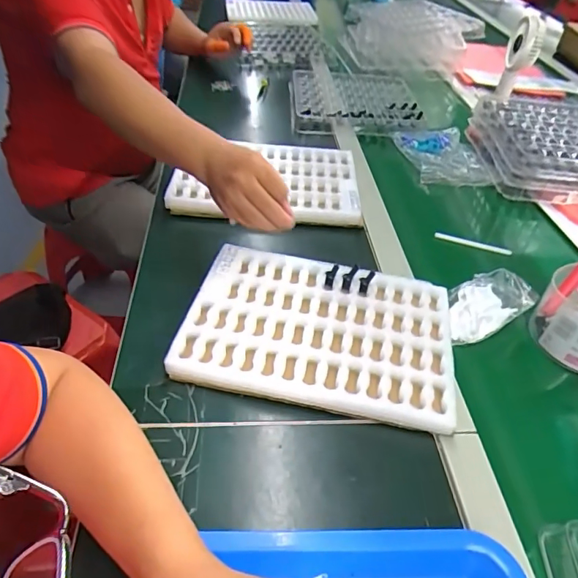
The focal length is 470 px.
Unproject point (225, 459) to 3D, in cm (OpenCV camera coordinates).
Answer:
(-5.4, 14.5, 39.5)

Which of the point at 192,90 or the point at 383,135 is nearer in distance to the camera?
the point at 383,135

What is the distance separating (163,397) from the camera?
1.421ft

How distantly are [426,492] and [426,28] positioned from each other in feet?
3.349

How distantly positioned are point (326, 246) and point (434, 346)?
0.250 meters

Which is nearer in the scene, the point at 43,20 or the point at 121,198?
the point at 43,20

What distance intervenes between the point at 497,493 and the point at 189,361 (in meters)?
0.305

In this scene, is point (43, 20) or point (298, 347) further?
point (43, 20)

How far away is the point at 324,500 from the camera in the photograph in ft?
1.248

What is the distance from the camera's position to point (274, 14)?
1.389 m

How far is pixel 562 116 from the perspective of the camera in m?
0.830

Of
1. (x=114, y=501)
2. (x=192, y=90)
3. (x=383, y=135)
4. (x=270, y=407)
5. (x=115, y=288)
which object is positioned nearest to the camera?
(x=114, y=501)

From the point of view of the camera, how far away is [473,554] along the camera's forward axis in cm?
33.3

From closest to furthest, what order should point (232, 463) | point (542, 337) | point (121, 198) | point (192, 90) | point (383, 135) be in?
point (232, 463)
point (542, 337)
point (383, 135)
point (121, 198)
point (192, 90)

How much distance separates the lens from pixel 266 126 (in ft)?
3.369

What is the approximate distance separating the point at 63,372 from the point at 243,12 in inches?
56.77

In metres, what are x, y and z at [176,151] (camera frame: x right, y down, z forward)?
(-0.136, -0.166, 0.562)

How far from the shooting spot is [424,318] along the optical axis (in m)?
0.514

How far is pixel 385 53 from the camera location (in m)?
1.071

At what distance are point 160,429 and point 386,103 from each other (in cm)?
77.7

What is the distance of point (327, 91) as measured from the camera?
92.1cm

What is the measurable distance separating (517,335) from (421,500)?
279 mm

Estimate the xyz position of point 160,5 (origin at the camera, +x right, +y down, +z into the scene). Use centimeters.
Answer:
(-24.7, -54.5, 89.5)
